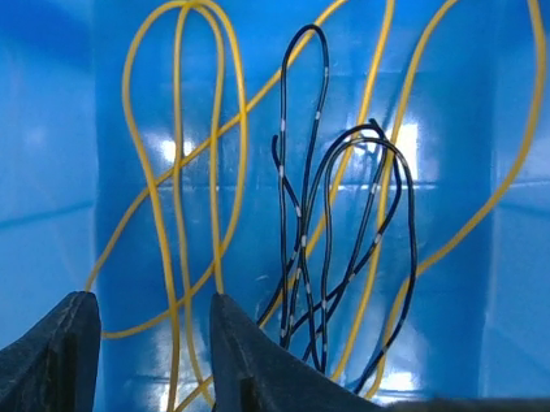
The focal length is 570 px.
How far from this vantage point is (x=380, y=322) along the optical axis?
0.19 metres

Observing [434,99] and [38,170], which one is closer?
[38,170]

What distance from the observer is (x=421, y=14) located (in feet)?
0.59

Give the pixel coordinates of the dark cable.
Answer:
[327, 244]

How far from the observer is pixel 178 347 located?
0.19 metres

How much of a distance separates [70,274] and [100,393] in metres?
0.05

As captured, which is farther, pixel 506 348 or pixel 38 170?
pixel 506 348

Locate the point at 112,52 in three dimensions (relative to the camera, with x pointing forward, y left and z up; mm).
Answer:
(180, 53, 50)

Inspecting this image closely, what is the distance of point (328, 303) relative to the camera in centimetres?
18.5

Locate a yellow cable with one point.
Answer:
[178,164]

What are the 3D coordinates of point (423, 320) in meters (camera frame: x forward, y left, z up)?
(0.188, -0.046, -0.037)

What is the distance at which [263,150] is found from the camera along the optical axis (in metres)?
0.18

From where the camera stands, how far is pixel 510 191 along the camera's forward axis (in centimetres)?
17.6

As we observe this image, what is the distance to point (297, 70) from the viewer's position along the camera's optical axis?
0.18 metres

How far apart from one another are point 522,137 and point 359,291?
0.06 meters

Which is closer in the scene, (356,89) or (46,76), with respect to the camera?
(46,76)

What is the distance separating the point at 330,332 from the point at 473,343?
0.143 ft

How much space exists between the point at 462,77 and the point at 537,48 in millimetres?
22

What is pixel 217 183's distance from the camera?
18.3 centimetres
